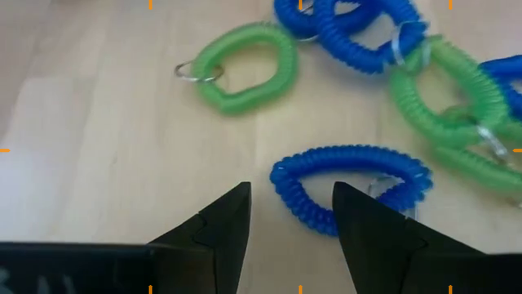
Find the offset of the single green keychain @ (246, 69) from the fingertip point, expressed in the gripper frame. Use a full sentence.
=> From the current fingertip position, the single green keychain @ (246, 69) is reached by moving 0.020 m left, 0.048 m up and 0.050 m forward.
